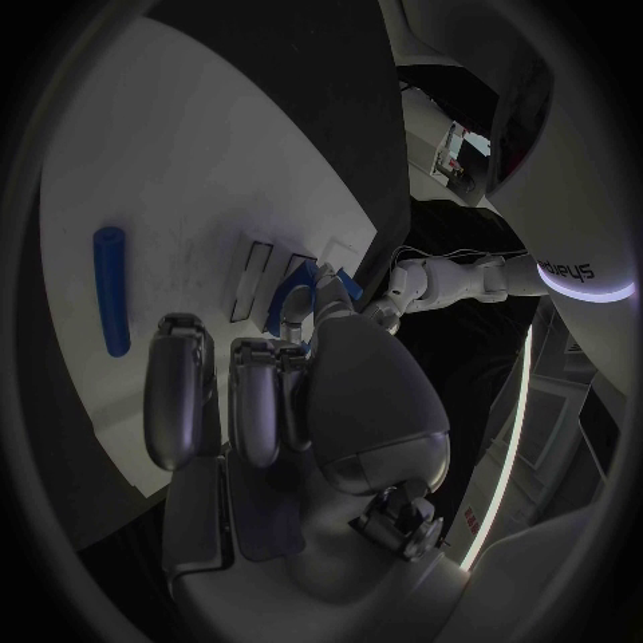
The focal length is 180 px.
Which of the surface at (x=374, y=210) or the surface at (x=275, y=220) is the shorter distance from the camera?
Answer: the surface at (x=275, y=220)
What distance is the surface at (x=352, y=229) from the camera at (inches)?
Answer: 9.4 in
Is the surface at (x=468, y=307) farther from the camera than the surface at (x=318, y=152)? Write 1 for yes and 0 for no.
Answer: 1
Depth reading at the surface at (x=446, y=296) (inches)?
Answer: 16.7 in
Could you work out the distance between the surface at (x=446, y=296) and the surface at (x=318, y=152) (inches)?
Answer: 18.7 in
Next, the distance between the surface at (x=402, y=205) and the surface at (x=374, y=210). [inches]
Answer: 7.1 in
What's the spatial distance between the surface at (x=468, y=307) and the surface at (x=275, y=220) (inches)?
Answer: 54.9 in
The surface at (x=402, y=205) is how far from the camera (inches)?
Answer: 14.8 in
